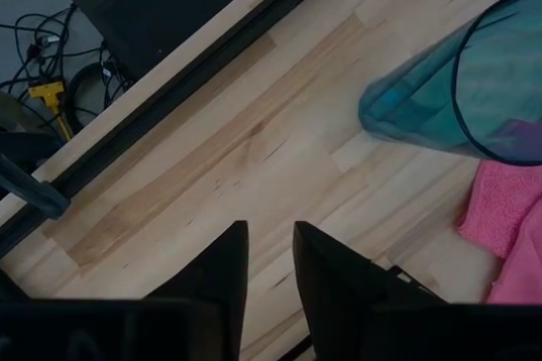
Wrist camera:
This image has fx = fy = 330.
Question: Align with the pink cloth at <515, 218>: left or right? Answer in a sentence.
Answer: To grasp the pink cloth at <515, 218>, the jaws have to slide right.

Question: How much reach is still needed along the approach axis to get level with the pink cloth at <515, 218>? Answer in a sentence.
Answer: Looking down the gripper's axis, the fingertips are behind the pink cloth at <515, 218> by 20.5 centimeters.

